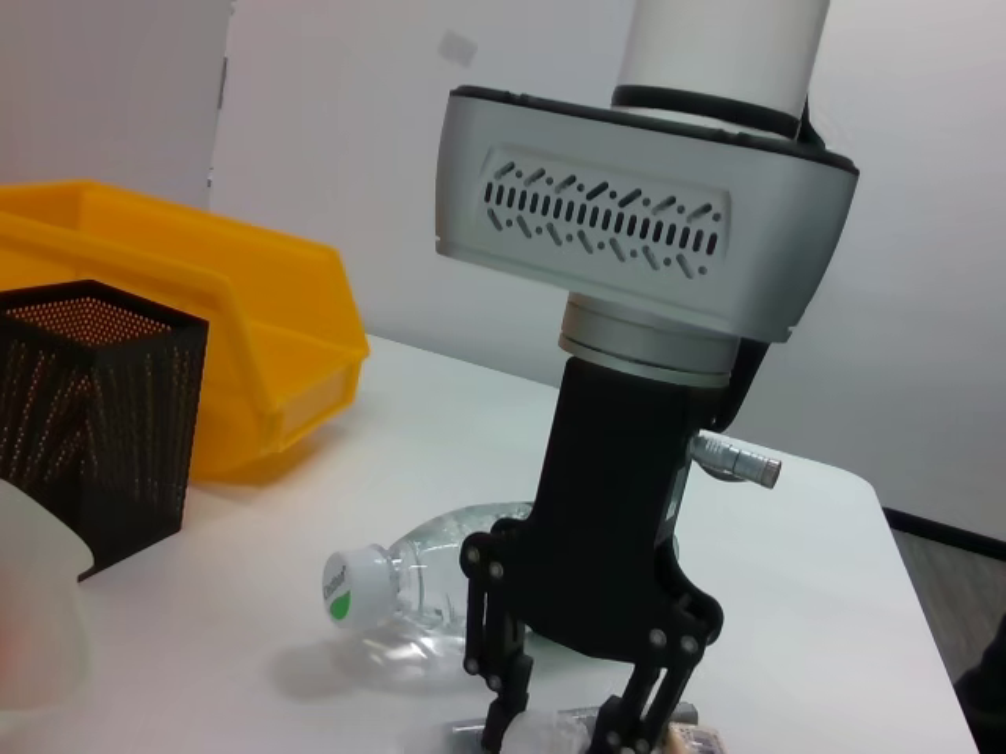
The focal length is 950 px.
* **the bottle cap located at (x=357, y=581) camera distance:** 15 inches.
